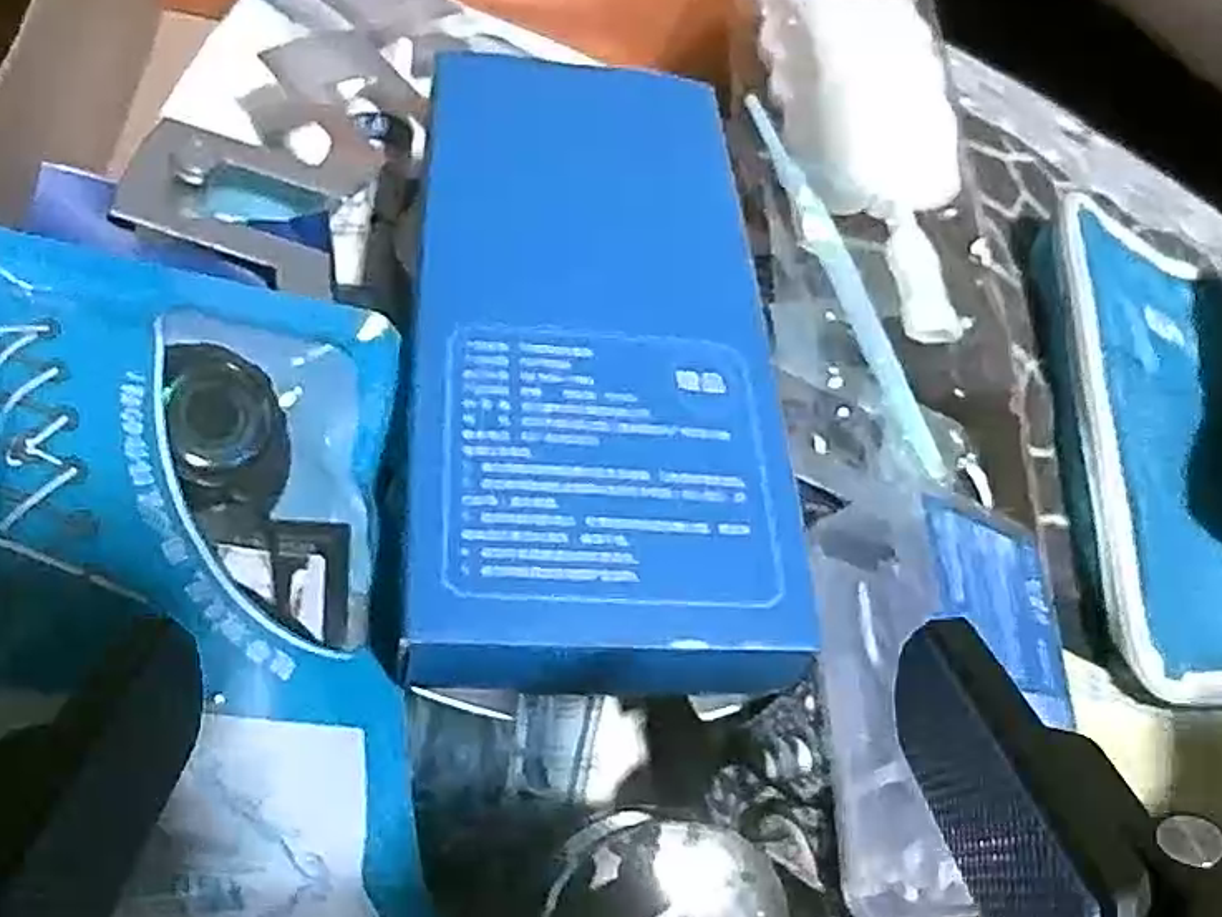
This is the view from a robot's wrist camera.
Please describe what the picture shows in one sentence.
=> A blue box with white printed text lies among a clutter of packaged items, with the two dark fingers of a gripper visible at the lower left and lower right.
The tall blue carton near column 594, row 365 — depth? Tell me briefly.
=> Roughly 204 mm from the viewpoint.
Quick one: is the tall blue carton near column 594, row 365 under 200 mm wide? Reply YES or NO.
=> YES
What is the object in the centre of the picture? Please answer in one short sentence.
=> It is a blue rectangular box with white printing.
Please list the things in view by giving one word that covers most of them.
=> Packages
